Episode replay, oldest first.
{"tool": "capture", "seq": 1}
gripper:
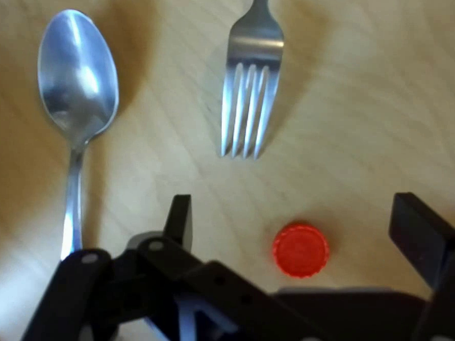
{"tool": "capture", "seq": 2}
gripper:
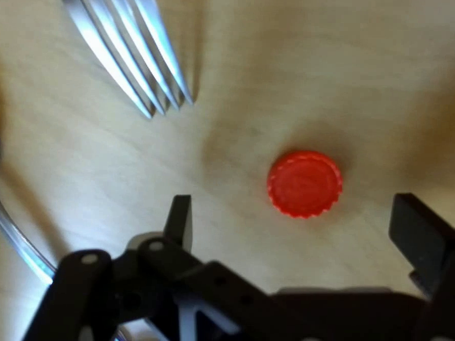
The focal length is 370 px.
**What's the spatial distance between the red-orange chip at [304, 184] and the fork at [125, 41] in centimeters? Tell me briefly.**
About 9.3 centimeters.

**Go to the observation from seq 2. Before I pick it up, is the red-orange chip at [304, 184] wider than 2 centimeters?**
yes

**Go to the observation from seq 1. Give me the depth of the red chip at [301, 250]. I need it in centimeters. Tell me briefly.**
Roughly 21.6 centimeters from the viewpoint.

